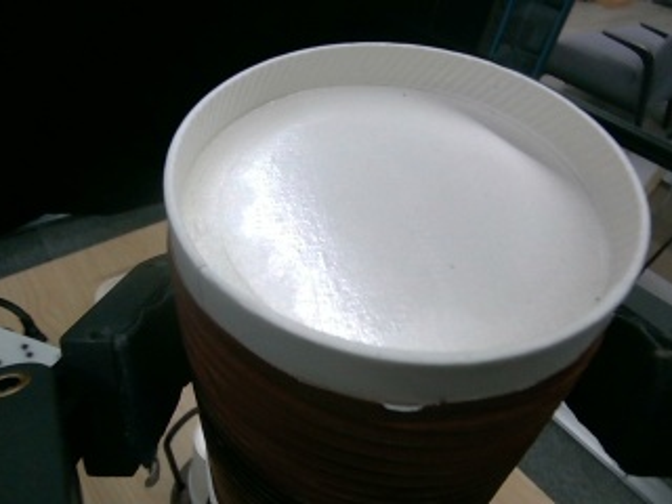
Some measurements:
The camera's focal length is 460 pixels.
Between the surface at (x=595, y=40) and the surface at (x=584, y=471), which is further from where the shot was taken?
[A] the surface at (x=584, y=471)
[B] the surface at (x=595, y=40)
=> B
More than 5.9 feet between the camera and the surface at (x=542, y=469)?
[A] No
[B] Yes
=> A
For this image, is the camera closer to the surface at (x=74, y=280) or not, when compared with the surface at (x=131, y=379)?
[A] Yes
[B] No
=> B
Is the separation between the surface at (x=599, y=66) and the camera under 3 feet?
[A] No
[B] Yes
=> A
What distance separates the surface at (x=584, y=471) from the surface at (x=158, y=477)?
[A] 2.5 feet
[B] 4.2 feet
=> B
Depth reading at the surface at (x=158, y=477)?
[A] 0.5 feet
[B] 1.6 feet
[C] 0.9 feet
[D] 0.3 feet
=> B
